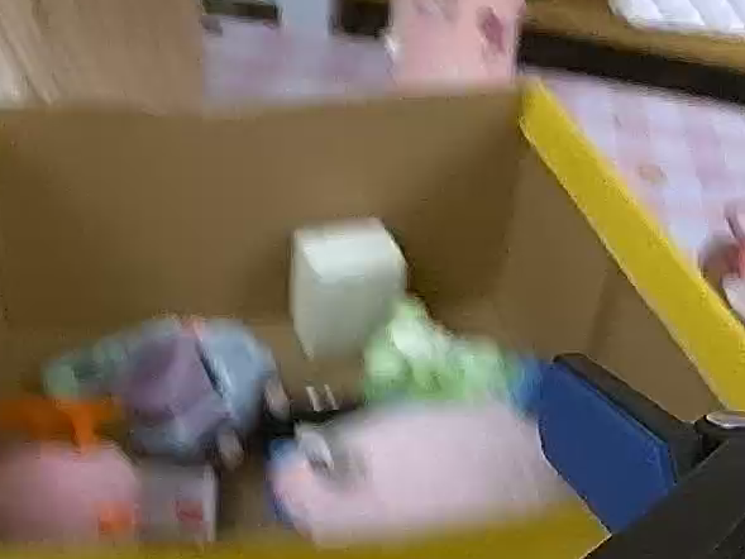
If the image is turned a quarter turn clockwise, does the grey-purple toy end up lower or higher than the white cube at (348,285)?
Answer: Higher.
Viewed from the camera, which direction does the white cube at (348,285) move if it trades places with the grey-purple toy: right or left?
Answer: Left.
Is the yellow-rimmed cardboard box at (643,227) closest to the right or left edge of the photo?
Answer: Right.
